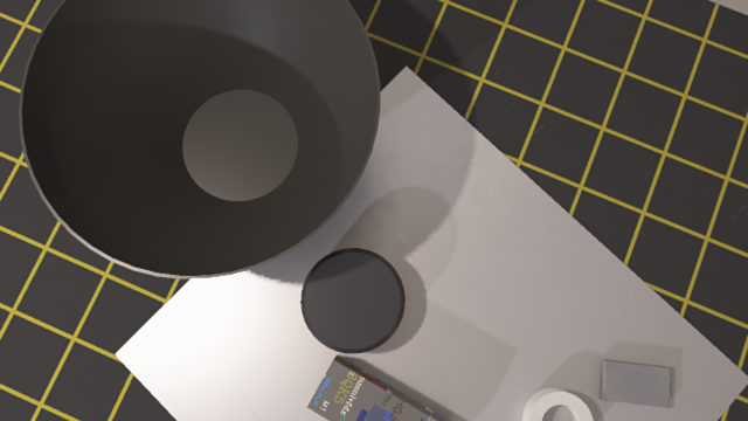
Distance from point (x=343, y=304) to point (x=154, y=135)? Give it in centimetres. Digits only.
22
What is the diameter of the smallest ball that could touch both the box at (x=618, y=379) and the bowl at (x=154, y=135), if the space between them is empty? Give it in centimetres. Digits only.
26
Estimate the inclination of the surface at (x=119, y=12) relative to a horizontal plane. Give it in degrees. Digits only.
63
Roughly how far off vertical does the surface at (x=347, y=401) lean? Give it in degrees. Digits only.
90
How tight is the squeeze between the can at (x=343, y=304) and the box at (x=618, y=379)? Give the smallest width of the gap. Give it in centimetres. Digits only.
17
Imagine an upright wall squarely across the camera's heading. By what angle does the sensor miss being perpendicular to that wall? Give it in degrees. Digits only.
9
